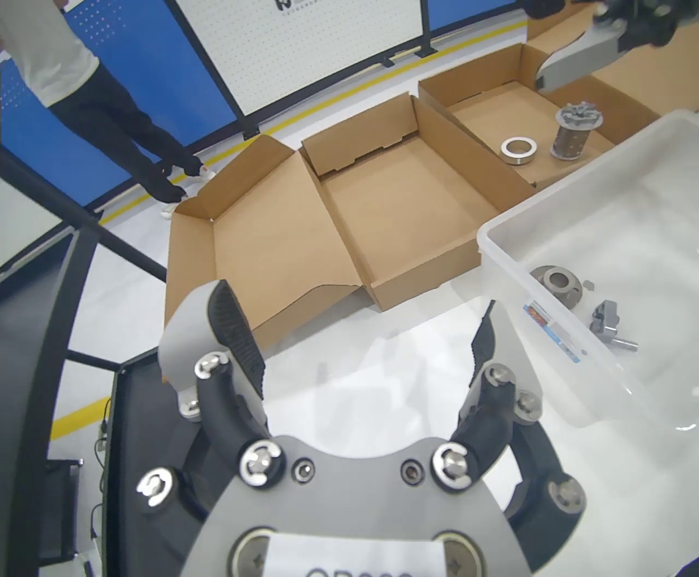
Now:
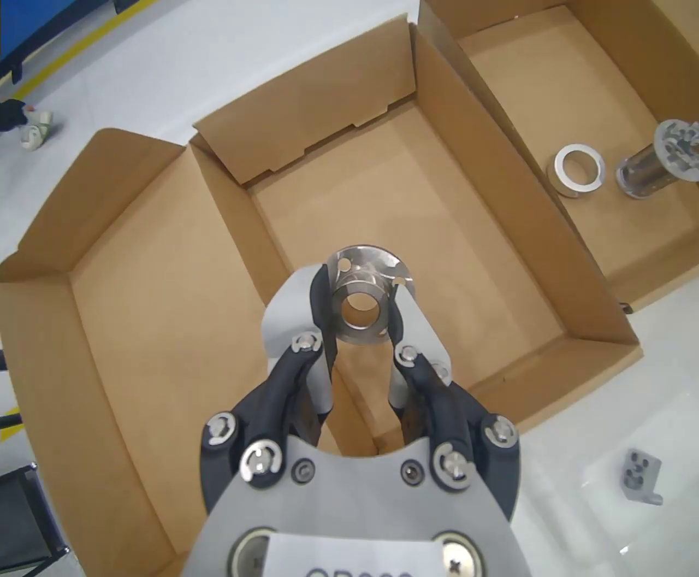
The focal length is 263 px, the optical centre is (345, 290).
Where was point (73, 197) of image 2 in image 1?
[241, 169]
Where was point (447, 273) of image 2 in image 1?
[435, 207]
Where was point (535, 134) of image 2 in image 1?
[494, 140]
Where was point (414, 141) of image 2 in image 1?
[417, 152]
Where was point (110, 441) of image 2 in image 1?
hidden
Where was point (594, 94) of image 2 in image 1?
[536, 116]
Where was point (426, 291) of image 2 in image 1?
[422, 217]
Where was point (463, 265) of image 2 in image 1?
[446, 202]
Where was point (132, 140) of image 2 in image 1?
[275, 143]
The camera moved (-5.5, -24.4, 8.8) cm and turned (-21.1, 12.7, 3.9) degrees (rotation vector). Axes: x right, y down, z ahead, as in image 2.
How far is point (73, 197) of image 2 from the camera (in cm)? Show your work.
Same point in image 1: (241, 169)
Lens distortion: too large to triangulate
Estimated depth ≈ 19.2 cm
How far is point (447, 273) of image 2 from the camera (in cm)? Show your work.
Same point in image 1: (435, 207)
Lens distortion: small
With the camera's turn undone = (435, 207) rotated by (21.1, -12.7, -3.9) degrees = (375, 83)
Disparity in y = 83 - 273 = -190 px
Pixels from centre = 83 - 290 = -207 px
Depth = (focal length · move down - pixels from centre · move ahead) / disparity = (263 · (-24.4) - (-207) · 8.8) / (-190) = (-6417.2 - (-1821.6)) / (-190) = -4595.6 / (-190) = 24.2 cm
